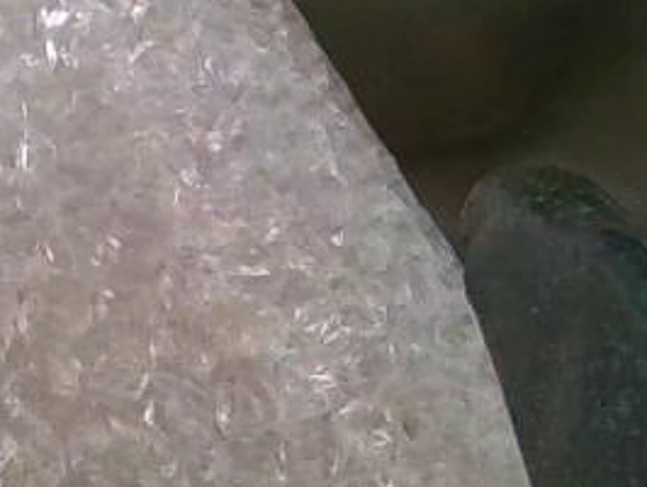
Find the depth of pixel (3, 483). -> It's 13.0 centimetres away.
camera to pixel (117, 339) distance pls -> That's 15.1 centimetres.
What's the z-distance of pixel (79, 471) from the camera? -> The camera is 13.5 centimetres from pixel (79, 471).
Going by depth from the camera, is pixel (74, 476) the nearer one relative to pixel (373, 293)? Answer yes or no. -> yes
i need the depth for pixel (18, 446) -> Depth: 13.3 centimetres.
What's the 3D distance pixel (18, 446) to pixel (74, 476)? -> Roughly 0.9 centimetres.
